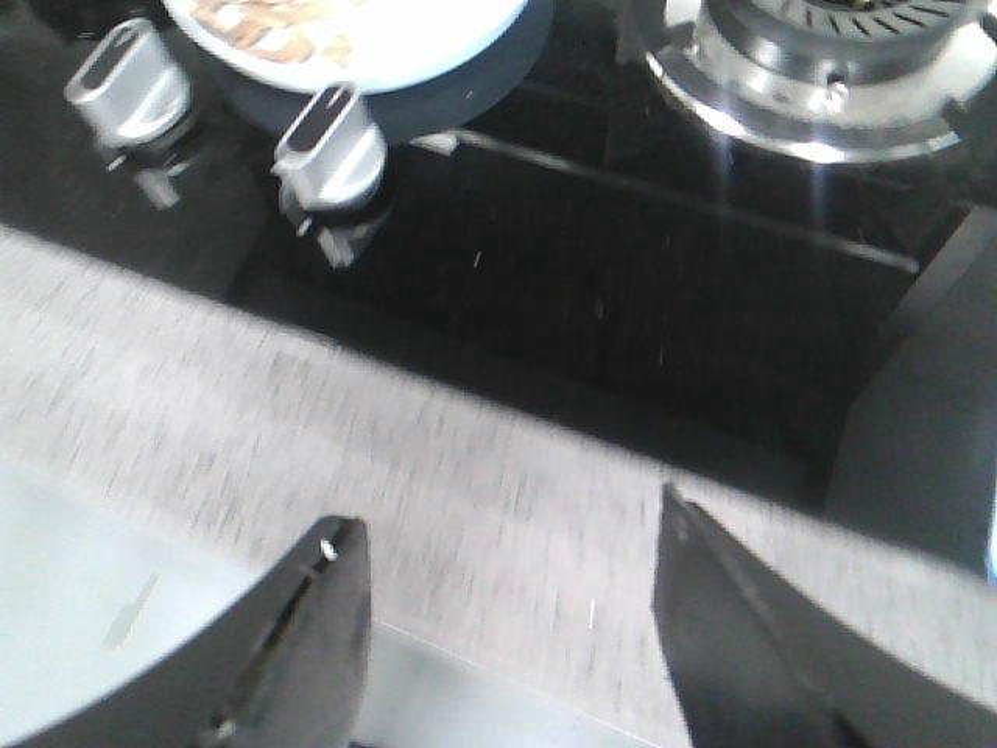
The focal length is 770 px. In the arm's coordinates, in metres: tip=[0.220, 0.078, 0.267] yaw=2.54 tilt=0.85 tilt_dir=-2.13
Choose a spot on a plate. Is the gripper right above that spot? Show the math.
Plate: pixel (302, 45)
Going straight down, the gripper lands at: (536, 674)
Offset right in the image ~ -0.099 m
Offset up in the image ~ 0.274 m
Image right, in the arm's axes = (cos(yaw), sin(yaw)) = (cos(2.54), sin(2.54)) = (-0.824, 0.566)
Image up, in the arm's axes = (-sin(yaw), cos(yaw)) = (-0.566, -0.824)
Move = offset right * image right + offset up * image up = -0.099 * (-0.824, 0.566) + 0.274 * (-0.566, -0.824) = (-0.074, -0.282) m
Goal = tip + move = (0.220, 0.078) + (-0.074, -0.282) = (0.146, -0.204) m
Distance to move = sqrt((-0.074)**2 + (-0.282)**2) = 0.292 m
Lined up (within 0.02 m)? 0.292 >= 0.02, so no
